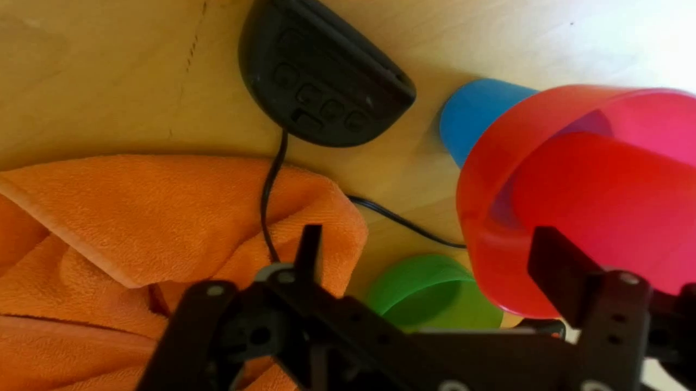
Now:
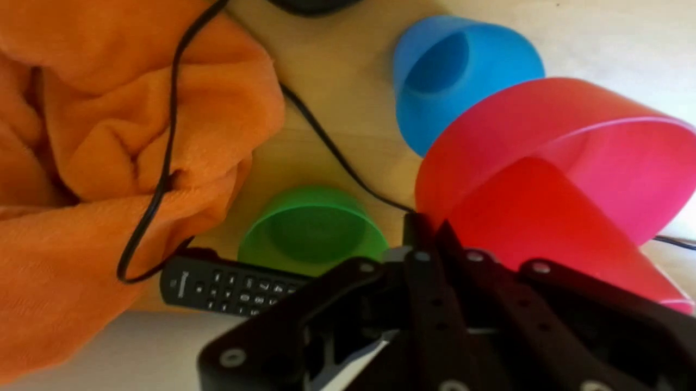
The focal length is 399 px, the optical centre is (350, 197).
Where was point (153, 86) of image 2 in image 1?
[253, 255]
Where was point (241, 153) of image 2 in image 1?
[346, 278]
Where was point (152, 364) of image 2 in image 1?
out of view
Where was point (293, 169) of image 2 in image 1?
[379, 254]
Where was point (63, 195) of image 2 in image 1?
hidden
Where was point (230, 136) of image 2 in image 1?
[333, 268]
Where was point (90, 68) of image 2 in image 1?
[197, 263]
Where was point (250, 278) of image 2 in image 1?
hidden
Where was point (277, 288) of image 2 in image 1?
hidden
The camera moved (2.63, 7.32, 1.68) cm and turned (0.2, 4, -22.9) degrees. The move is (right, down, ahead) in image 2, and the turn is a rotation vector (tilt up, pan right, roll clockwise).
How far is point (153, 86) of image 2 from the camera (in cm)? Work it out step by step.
In image 1: (253, 255)
Lens distortion: small
With the camera's turn undone = (253, 255) rotated by (-0.2, -4, 22.9) degrees = (208, 209)
Disparity in y = 209 − 86 = 123 px
Pixels from centre = 209 − 197 = 12 px
Depth = (focal length × move down − pixels from centre × move ahead) ÷ disparity = (399 × 7.32 − 12 × 1.68) ÷ 123 = (2920.68 − 20.16) ÷ 123 = 2900.52 ÷ 123 = 23.6 cm
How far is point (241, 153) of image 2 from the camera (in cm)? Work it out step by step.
In image 1: (346, 278)
Lens distortion: small
With the camera's turn undone = (346, 278) rotated by (-0.2, -4, 22.9) degrees = (287, 266)
Disparity in y = 266 − 153 = 113 px
Pixels from centre = 266 − 197 = 69 px
Depth = (focal length × move down − pixels from centre × move ahead) ÷ disparity = (399 × 7.32 − 69 × 1.68) ÷ 113 = (2920.68 − 115.92) ÷ 113 = 2804.76 ÷ 113 = 24.8 cm
